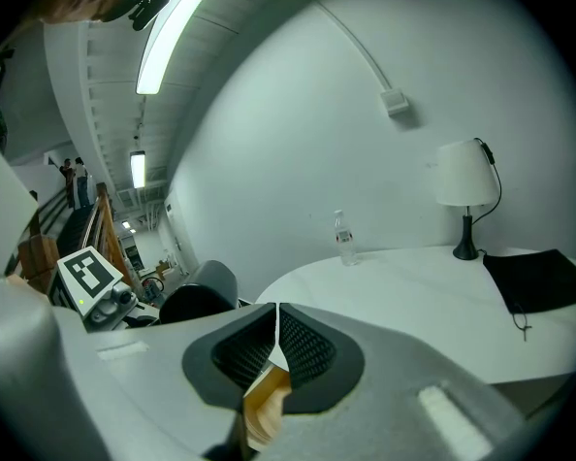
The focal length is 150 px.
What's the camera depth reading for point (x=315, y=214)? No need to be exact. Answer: Roughly 76 centimetres
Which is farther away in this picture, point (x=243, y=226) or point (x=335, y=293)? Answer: Point (x=243, y=226)
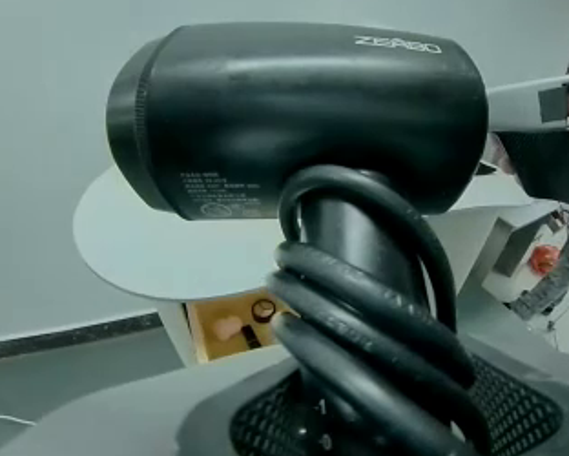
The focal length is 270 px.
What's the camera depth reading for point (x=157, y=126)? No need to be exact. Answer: Roughly 10 centimetres
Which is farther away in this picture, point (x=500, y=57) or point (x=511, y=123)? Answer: Point (x=500, y=57)
